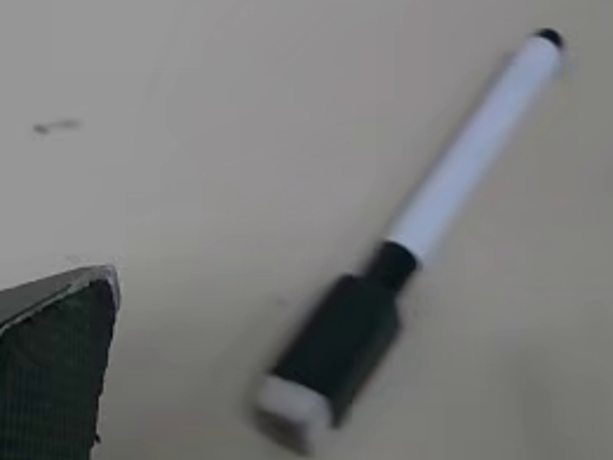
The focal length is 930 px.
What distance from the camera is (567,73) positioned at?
20.1 cm

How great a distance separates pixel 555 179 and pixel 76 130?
0.345ft

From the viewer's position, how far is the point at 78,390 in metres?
0.09

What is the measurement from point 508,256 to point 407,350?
27 mm

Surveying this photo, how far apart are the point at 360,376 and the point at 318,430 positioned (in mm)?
12

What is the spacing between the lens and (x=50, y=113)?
21.5 cm

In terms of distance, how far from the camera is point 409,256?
6.67 inches

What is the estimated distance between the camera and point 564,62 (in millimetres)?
204

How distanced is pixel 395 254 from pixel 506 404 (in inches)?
1.33

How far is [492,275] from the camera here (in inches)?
6.68

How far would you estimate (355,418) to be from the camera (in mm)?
154

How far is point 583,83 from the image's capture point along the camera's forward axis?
19.9 cm

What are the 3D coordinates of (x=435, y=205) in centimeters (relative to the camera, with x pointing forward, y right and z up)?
(17.7, 2.5, 0.5)

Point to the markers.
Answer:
(423, 219)

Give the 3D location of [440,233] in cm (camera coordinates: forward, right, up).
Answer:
(17.6, 2.6, -0.1)
